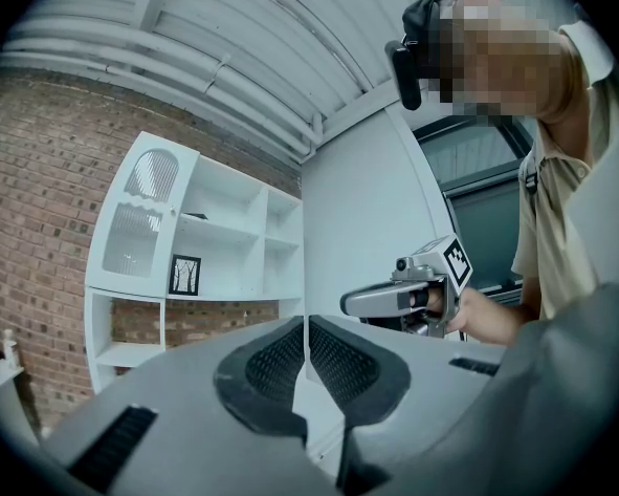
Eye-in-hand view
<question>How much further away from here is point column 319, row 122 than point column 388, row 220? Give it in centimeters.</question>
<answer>30.3 cm</answer>
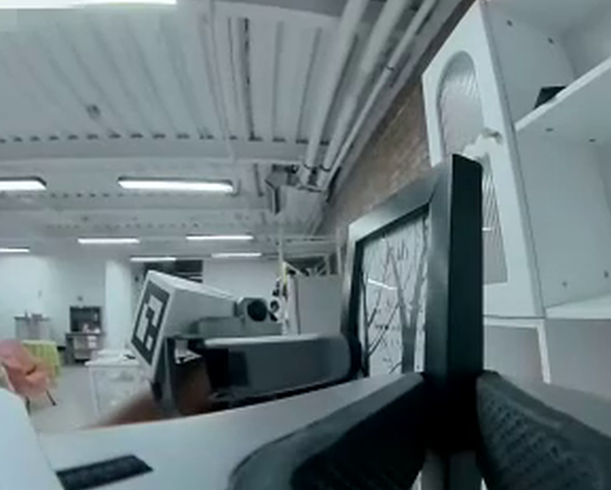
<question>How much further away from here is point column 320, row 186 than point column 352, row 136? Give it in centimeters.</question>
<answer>124.2 cm</answer>
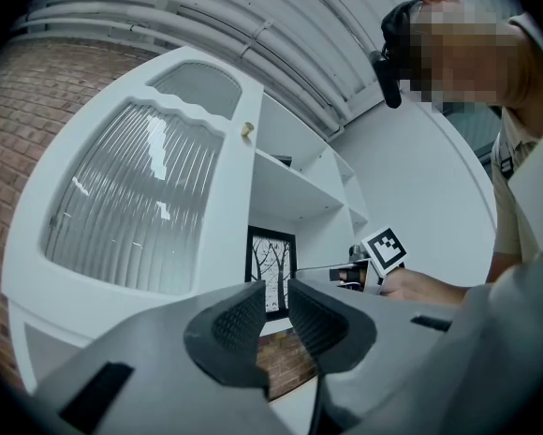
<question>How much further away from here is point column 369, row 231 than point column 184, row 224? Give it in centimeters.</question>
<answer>48.2 cm</answer>
